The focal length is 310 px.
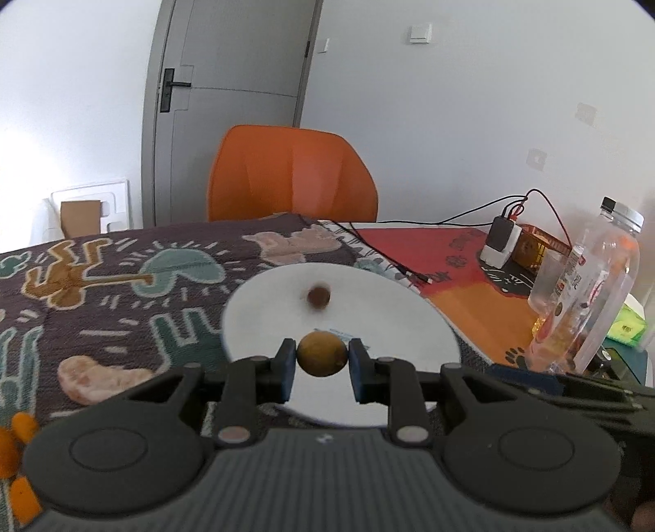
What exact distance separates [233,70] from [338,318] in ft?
5.074

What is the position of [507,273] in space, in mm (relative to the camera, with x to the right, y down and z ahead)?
(377, -1, 549)

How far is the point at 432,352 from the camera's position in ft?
0.836

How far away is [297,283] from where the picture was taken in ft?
1.027

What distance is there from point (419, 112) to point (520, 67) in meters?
0.421

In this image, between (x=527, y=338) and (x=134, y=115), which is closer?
(x=527, y=338)

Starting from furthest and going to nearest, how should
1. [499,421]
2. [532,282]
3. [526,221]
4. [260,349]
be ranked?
[526,221] → [532,282] → [260,349] → [499,421]

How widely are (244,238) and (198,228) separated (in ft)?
0.284

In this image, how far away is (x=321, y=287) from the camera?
1.040 ft

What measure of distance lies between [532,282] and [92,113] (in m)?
1.831

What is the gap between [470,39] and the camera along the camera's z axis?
67.0 cm

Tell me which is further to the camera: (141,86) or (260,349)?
(141,86)

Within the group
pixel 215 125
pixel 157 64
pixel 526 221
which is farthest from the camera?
pixel 215 125

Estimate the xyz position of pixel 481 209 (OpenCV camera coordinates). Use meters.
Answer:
(0.470, -0.193, 0.813)

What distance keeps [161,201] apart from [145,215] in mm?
121

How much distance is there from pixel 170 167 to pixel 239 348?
1.508 meters

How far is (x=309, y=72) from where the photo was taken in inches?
57.55

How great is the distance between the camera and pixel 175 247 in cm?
38.4

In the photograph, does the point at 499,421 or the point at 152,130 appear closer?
the point at 499,421

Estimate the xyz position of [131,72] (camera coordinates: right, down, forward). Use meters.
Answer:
(-0.936, -0.976, 1.006)

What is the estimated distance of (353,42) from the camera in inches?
44.22

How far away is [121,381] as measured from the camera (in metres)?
0.179

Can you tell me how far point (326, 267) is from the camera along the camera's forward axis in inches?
13.15
